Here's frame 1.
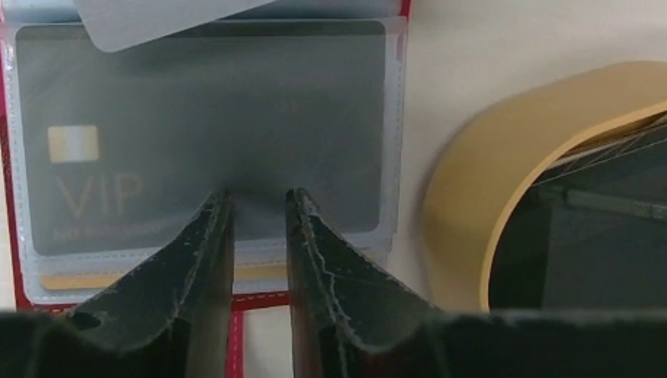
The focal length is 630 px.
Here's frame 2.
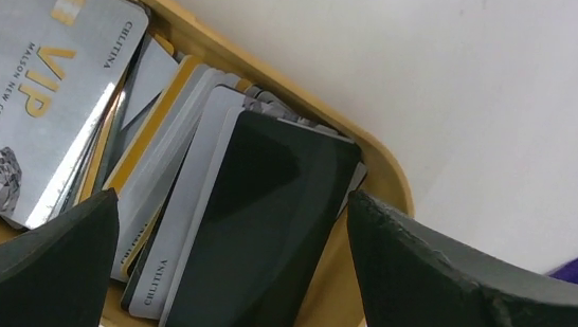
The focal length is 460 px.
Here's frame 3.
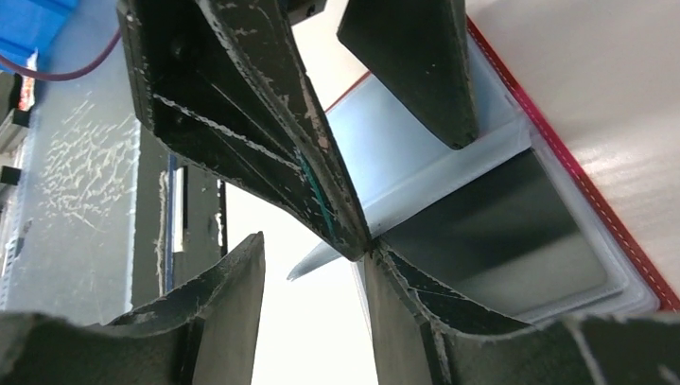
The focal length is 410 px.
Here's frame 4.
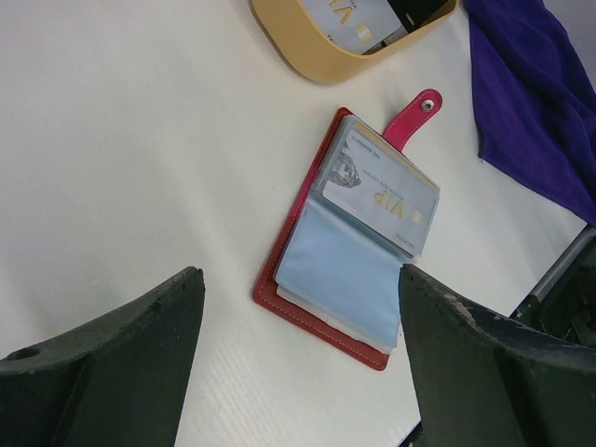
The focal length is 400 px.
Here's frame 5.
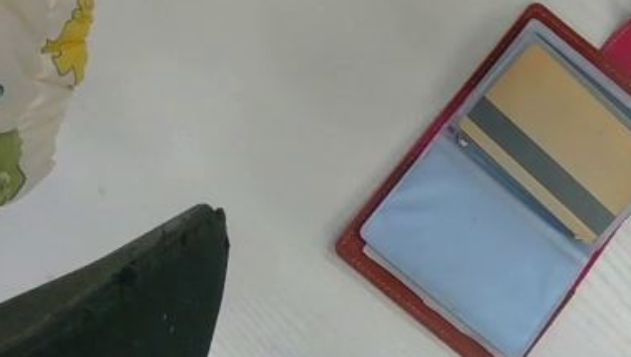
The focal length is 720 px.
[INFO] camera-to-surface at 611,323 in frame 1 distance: 36 mm
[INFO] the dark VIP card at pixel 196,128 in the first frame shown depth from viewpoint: 143 mm
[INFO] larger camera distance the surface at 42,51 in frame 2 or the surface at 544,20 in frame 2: the surface at 544,20 in frame 2
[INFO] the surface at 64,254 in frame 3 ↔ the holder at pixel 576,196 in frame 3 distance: 480 mm
